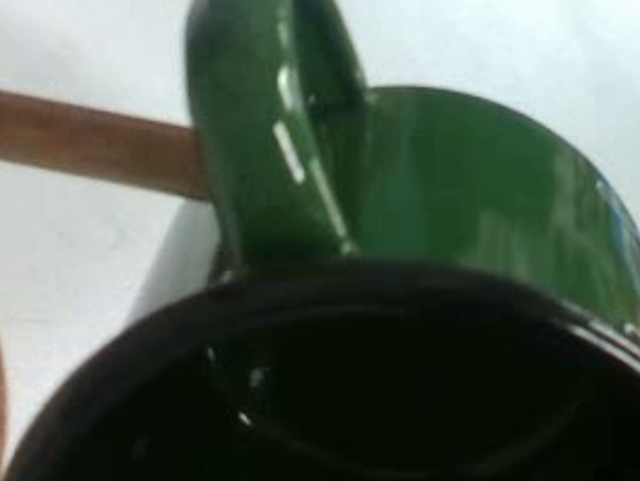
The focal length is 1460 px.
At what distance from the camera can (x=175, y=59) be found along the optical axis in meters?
0.422

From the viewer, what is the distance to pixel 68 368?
1.184 ft

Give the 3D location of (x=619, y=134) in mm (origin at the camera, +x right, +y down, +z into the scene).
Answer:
(105, -37, 505)

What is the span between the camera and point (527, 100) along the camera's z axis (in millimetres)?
489

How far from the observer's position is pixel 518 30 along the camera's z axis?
0.504 metres

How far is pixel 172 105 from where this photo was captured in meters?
0.414

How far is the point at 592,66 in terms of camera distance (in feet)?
1.687

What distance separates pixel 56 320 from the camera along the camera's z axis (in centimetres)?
36.6

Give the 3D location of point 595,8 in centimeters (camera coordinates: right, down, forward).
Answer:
(10.1, -8.6, 53.1)

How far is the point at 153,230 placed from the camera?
39.2 centimetres

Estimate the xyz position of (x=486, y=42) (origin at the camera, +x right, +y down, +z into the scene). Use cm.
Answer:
(5.7, -6.8, 49.2)

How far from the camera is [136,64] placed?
1.359 feet
